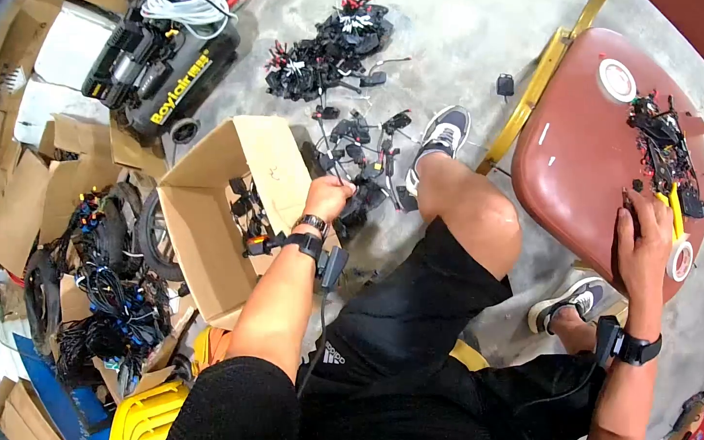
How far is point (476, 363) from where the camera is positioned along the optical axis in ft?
1.75

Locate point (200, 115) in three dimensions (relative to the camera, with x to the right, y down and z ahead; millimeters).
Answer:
(-588, -402, 994)

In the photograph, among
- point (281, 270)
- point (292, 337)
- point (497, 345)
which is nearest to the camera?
point (292, 337)

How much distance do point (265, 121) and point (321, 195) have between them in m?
0.30

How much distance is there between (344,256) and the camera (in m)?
0.47

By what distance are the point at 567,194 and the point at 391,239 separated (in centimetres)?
55.1

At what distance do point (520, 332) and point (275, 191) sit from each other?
2.513ft

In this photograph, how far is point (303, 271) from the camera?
404mm

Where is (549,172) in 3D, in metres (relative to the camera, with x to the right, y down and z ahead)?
(0.245, -0.065, 0.314)

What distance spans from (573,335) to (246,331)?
0.64 m

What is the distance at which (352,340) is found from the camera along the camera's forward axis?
1.233 feet

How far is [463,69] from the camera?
76.0 centimetres

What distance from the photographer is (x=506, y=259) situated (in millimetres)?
326

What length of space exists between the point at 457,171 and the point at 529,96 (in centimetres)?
17.0

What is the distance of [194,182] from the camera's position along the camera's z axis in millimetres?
765

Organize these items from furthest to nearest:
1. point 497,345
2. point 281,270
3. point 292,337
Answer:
point 497,345
point 281,270
point 292,337

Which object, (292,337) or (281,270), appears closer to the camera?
(292,337)

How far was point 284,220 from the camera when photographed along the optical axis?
1.981ft

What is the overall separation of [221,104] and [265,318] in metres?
0.91

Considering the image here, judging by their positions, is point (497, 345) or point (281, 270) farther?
point (497, 345)

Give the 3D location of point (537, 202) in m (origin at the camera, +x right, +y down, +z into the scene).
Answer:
(0.235, -0.026, 0.328)

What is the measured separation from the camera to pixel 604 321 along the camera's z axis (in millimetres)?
269
